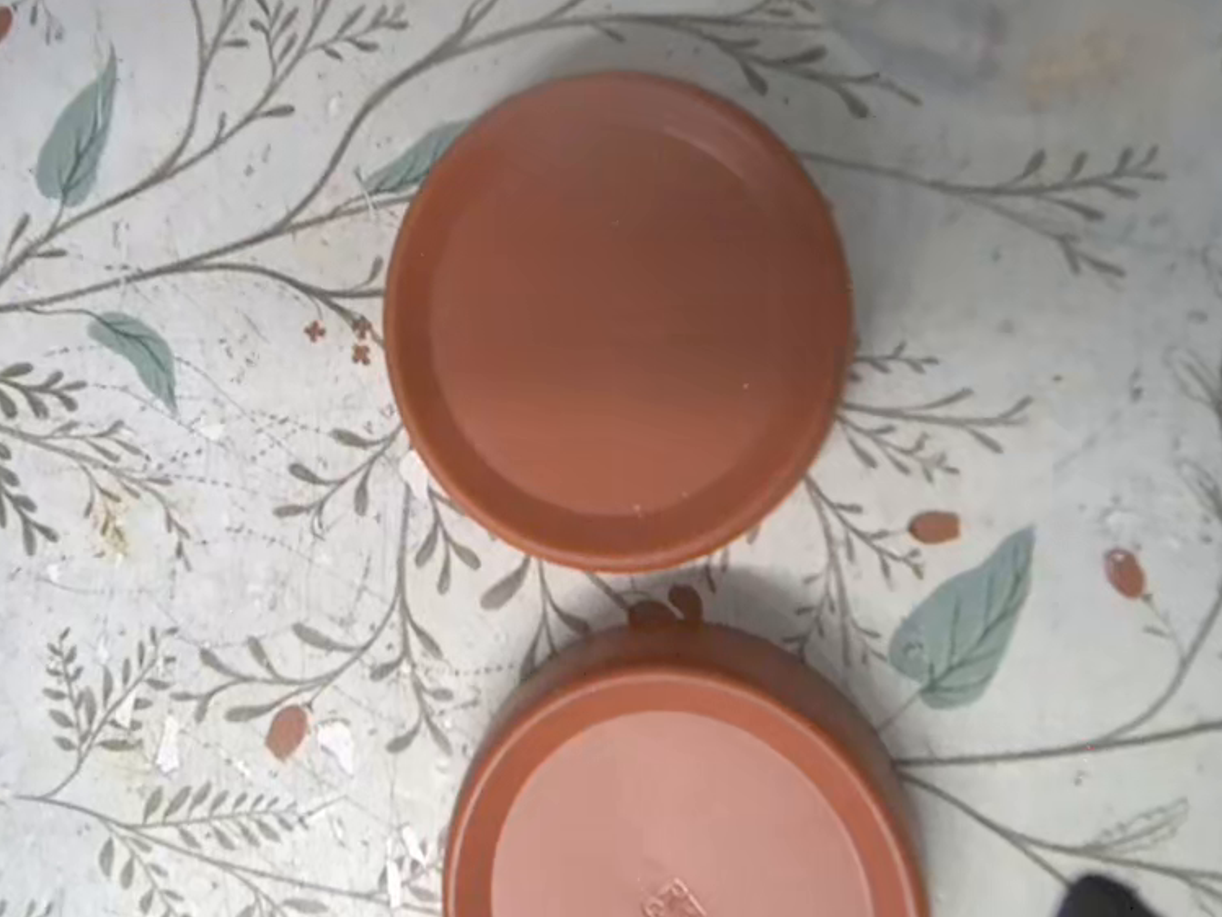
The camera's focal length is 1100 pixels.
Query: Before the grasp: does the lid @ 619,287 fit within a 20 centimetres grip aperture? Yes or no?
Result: yes
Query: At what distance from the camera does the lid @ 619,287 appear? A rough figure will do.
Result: 8 inches, roughly.
